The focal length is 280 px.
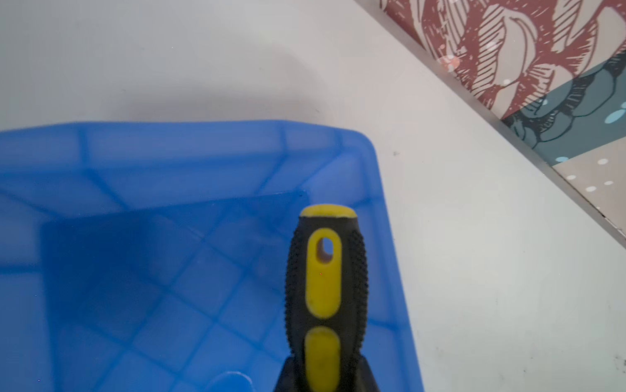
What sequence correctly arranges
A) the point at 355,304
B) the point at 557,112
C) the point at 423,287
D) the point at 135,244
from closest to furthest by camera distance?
the point at 355,304, the point at 135,244, the point at 423,287, the point at 557,112

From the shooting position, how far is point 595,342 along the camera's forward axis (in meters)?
0.248

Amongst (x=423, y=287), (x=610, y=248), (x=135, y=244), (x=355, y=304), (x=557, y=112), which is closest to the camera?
(x=355, y=304)

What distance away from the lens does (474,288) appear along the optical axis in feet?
0.664

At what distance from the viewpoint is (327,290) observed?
2.99 inches

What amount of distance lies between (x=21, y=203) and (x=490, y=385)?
0.272m

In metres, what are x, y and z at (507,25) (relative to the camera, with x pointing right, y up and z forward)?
(0.156, 0.127, 0.223)

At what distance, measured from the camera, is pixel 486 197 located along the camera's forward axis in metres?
0.226

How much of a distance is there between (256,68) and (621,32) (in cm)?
26.3

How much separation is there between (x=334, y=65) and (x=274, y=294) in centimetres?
14.2

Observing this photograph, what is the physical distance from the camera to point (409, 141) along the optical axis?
20.5cm

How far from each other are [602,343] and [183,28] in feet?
1.386

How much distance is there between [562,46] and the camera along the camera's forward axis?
220 millimetres

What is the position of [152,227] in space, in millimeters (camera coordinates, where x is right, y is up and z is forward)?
(-72, -14, 128)

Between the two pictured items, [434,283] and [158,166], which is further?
[434,283]

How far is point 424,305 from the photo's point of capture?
0.182m

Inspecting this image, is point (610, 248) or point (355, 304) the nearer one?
point (355, 304)

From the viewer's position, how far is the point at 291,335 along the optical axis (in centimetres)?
7.8

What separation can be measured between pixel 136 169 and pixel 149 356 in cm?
7.9

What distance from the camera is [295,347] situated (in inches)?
2.99

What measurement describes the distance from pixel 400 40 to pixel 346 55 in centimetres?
7.9

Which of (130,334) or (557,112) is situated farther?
(557,112)

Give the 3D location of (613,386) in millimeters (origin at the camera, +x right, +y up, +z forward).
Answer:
(287, -170, 248)
